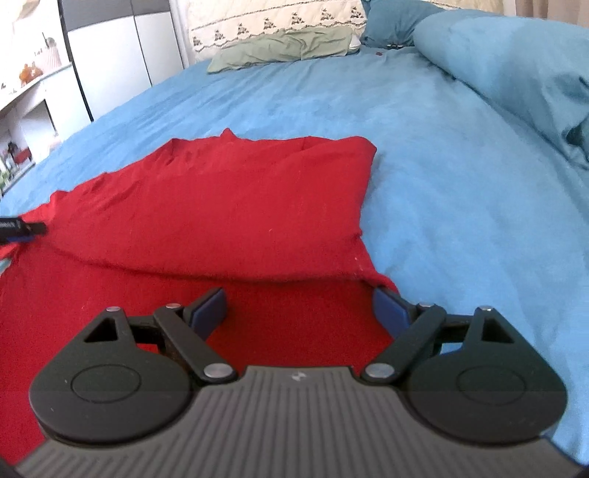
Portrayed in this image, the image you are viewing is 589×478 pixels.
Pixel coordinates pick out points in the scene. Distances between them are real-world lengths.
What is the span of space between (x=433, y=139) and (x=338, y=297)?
0.699ft

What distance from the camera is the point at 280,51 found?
35.01 inches

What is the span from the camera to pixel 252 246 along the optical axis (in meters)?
0.179

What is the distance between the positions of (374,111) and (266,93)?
10.65 inches

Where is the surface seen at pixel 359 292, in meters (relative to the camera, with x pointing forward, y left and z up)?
(0.148, -0.034, -0.034)

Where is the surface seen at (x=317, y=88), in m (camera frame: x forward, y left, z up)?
(0.480, -0.036, 0.279)

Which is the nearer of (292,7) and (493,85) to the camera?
(493,85)

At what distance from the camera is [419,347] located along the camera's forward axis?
66mm

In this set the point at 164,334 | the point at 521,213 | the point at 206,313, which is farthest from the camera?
the point at 521,213

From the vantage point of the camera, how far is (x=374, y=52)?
0.836 meters

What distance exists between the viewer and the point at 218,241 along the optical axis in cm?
18.7

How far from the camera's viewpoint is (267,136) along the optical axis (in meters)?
0.321

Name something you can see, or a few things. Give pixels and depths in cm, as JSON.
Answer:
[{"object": "red garment", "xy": [228, 206], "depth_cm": 21.4}, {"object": "bed", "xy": [423, 154], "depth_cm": 23.8}]

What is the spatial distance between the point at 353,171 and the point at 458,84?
40.7 centimetres

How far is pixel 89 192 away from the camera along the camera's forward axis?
30.9 cm

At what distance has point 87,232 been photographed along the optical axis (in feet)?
0.737

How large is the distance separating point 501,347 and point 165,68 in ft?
6.099

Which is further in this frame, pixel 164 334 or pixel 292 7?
pixel 292 7
